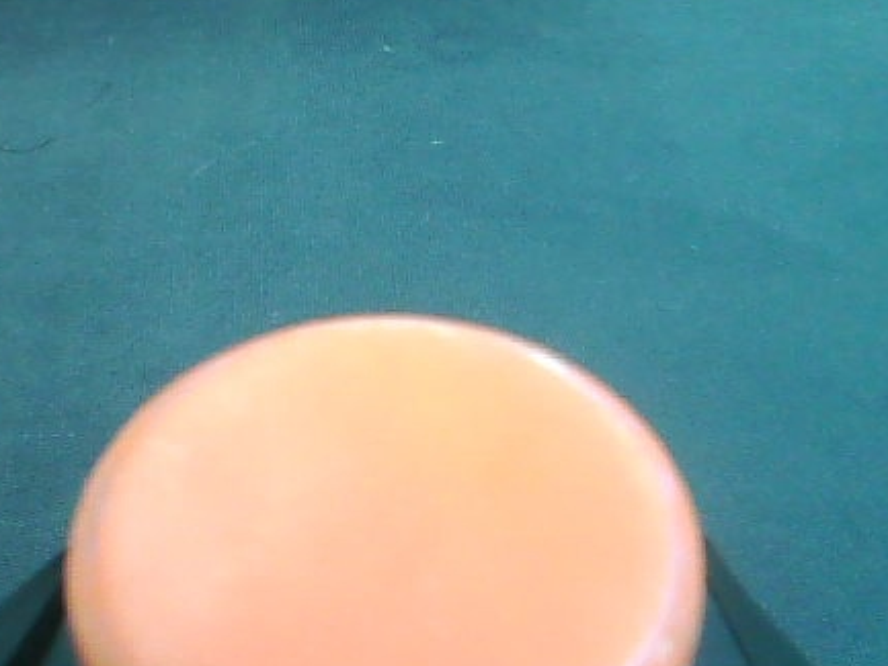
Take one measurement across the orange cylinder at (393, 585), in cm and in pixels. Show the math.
True size ≈ 4.8 cm
Edge pixels: (66, 585), (702, 585)
Size in pixels = 702 − 66 = 636 px
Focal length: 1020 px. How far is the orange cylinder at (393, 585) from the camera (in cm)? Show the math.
Distance = focal length × true size ÷ size in pixels = 1020 × 4.8 ÷ 636 = 7.7 cm
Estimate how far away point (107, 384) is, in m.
0.499
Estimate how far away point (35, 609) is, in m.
0.095
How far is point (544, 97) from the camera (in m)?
0.667
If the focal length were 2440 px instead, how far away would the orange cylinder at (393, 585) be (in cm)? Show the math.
Distance = focal length × true size ÷ size in pixels = 2440 × 4.8 ÷ 636 = 18.4 cm
